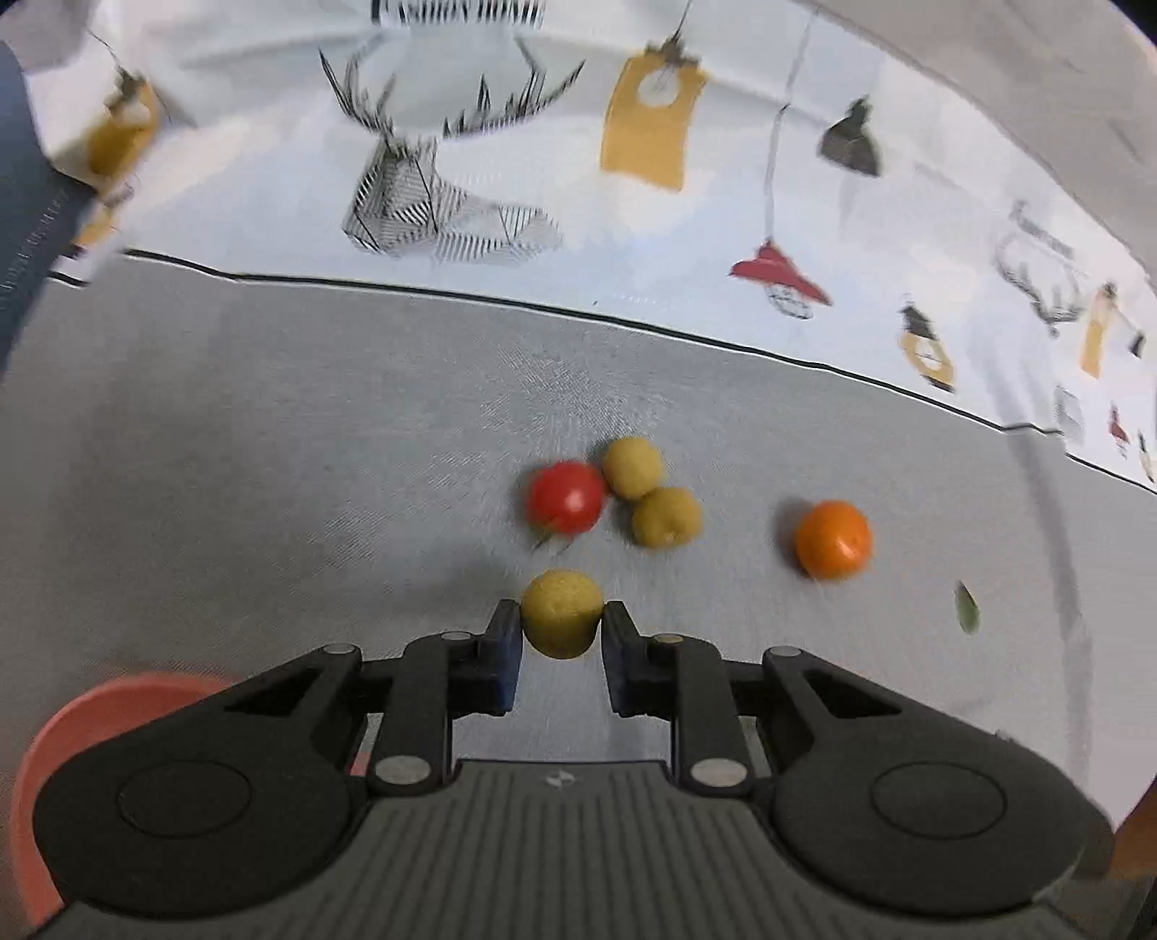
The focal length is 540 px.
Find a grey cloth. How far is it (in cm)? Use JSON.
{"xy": [290, 449], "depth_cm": 20.7}
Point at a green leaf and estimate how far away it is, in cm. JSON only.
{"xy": [966, 615], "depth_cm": 25.1}
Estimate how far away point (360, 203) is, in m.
0.262
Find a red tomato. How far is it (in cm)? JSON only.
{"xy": [565, 497], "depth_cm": 20.8}
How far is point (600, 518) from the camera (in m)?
0.228
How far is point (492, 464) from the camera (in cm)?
22.7
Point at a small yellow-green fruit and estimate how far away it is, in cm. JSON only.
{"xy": [562, 613], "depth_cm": 13.4}
